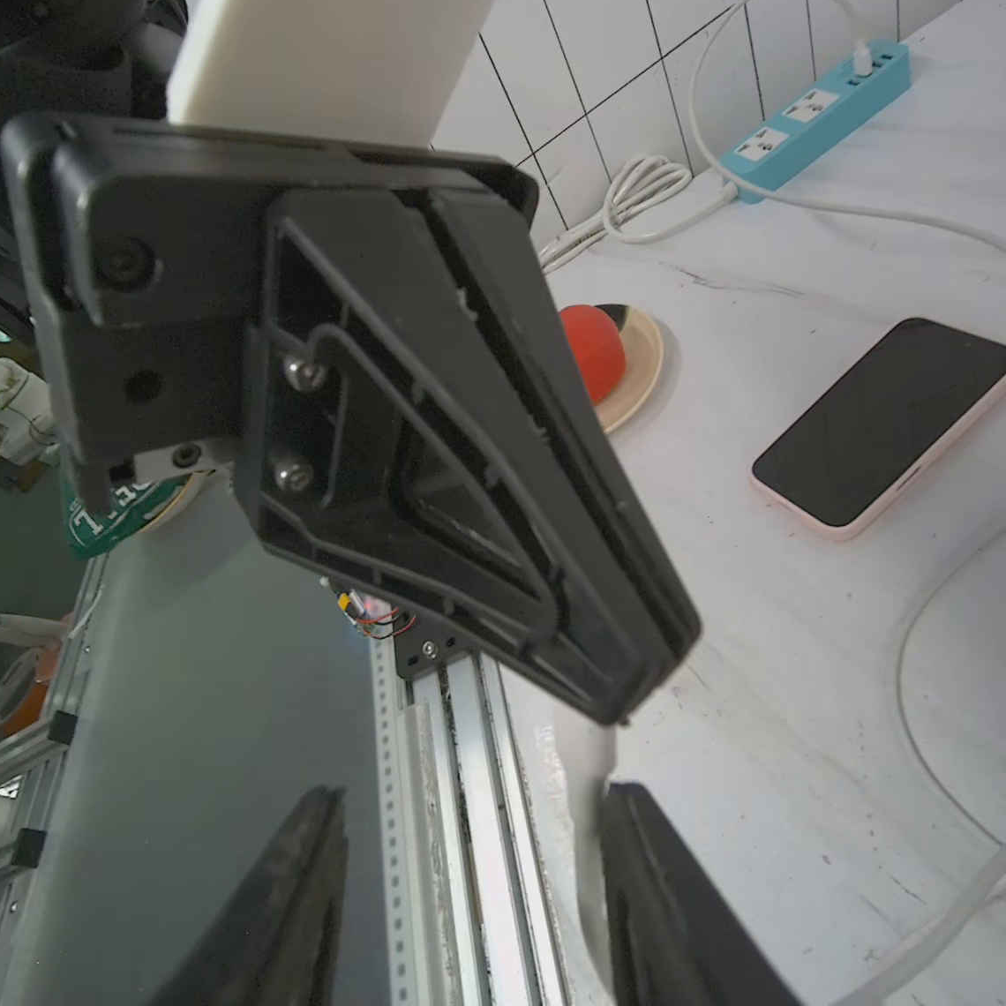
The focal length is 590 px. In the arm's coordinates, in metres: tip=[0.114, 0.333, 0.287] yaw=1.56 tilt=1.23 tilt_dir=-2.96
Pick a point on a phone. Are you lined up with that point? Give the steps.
Phone: at (930, 379)
Spot straight below the gripper: (751, 958)
Offset right in the image ~ 0.185 m
Offset up in the image ~ 0.267 m
Image right, in the arm's axes = (cos(yaw), sin(yaw)) = (cos(1.56), sin(1.56)) = (0.011, 1.000)
Image up, in the arm's axes = (-sin(yaw), cos(yaw)) = (-1.000, 0.011)
Move = offset right * image right + offset up * image up = 0.185 * (0.011, 1.000) + 0.267 * (-1.000, 0.011) = (-0.265, 0.188) m
Goal = tip + move = (0.114, 0.333) + (-0.265, 0.188) = (-0.151, 0.521) m
Distance to move = sqrt((-0.265)**2 + 0.188**2) = 0.325 m
Lined up (within 0.02 m)? 0.325 >= 0.02, so no
